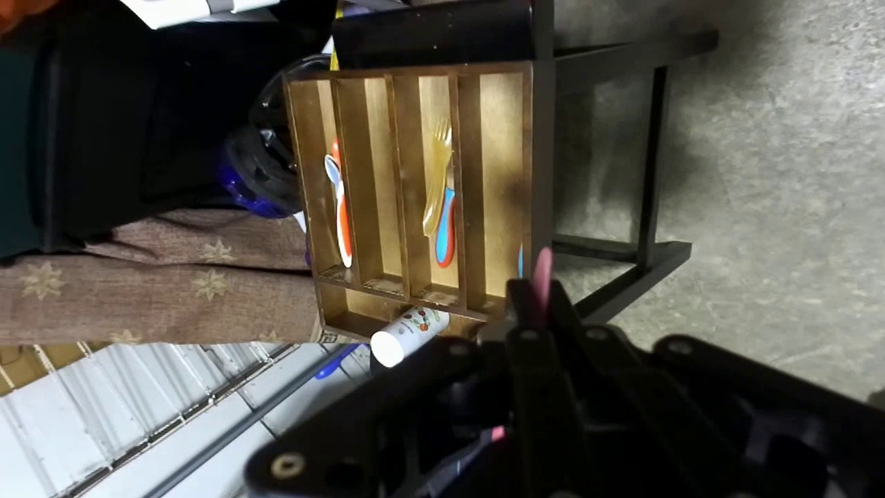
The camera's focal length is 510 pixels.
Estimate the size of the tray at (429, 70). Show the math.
Real span ≈ 24.5 cm
Edges: (407, 68), (433, 307)
Apparent span = √((433 - 407)² + (307 - 68)²) = 240 px
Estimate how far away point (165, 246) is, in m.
1.195
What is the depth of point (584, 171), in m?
1.144
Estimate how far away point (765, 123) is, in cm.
94.1
